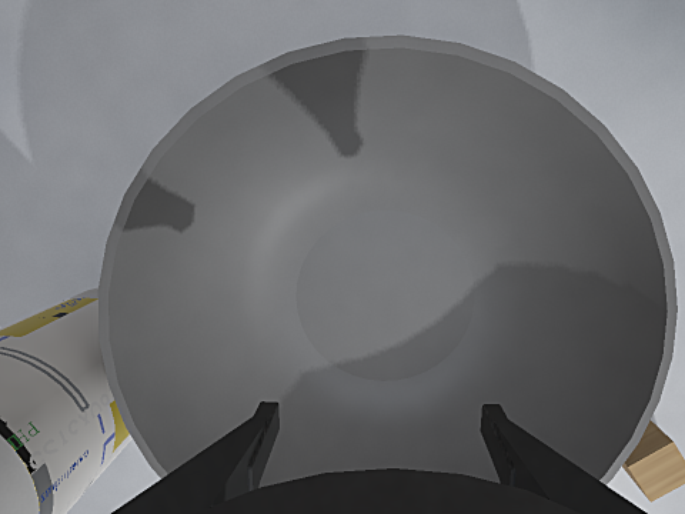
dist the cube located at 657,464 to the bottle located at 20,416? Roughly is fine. 8 inches.
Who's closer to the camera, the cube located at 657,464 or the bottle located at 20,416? The bottle.
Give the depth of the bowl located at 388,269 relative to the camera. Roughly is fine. 7 inches.
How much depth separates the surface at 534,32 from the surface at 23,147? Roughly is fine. 1 inch.
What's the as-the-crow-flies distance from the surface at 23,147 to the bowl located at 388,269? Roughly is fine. 6 inches.
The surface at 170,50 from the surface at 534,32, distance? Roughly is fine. 5 inches.
